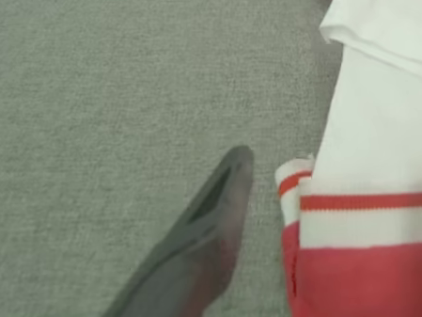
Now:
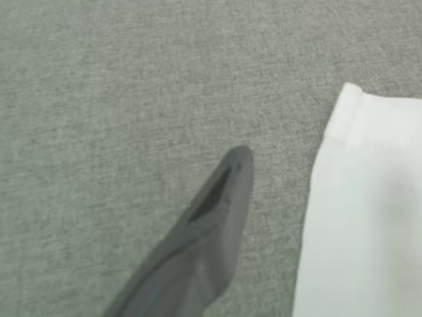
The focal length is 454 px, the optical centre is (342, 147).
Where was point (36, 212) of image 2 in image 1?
out of view
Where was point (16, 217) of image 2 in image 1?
out of view
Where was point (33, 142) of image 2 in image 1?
out of view
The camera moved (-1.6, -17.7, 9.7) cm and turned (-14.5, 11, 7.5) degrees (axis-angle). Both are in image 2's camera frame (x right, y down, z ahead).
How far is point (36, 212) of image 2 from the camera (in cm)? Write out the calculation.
Same point in image 1: out of view, so can't triangulate
Estimated depth ≈ 11.9 cm
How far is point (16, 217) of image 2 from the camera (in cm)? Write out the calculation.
Same point in image 1: out of view, so can't triangulate
Estimated depth ≈ 11.7 cm
